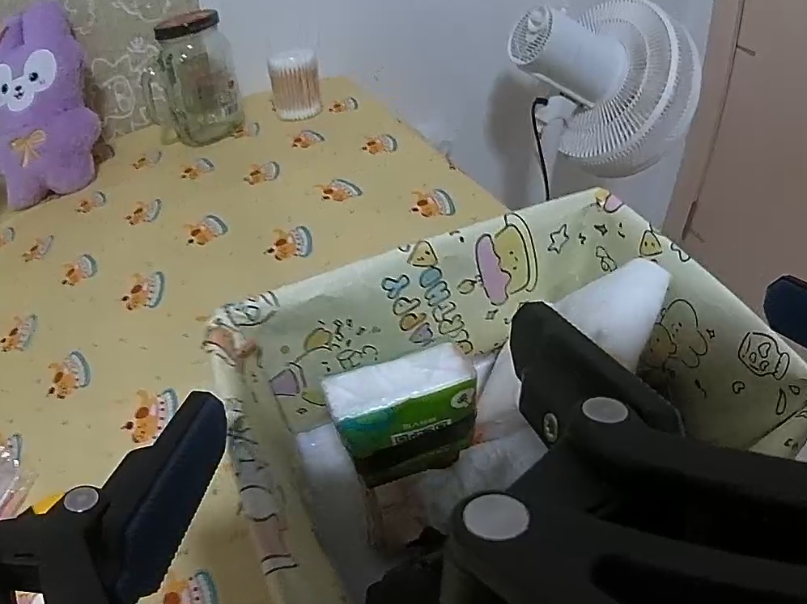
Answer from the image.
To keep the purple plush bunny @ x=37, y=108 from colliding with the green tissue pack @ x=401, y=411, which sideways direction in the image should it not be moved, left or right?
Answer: Right
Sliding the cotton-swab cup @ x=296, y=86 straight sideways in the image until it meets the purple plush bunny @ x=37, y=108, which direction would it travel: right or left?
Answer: Left
